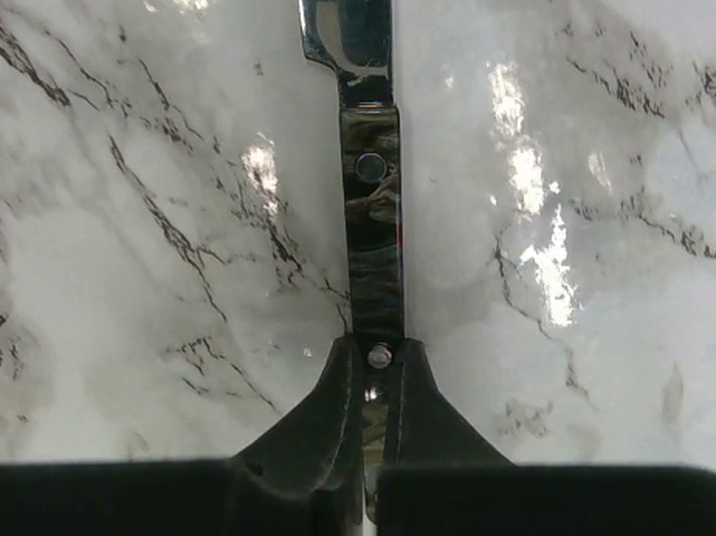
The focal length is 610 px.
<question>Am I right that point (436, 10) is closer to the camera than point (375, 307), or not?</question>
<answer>Yes.</answer>
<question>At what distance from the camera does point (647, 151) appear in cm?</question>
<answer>13.0 cm.</answer>
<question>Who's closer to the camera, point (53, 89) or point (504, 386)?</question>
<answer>Point (53, 89).</answer>
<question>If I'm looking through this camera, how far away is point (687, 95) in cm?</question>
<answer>12.4 cm.</answer>
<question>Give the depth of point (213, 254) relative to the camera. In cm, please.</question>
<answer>14.3 cm.</answer>
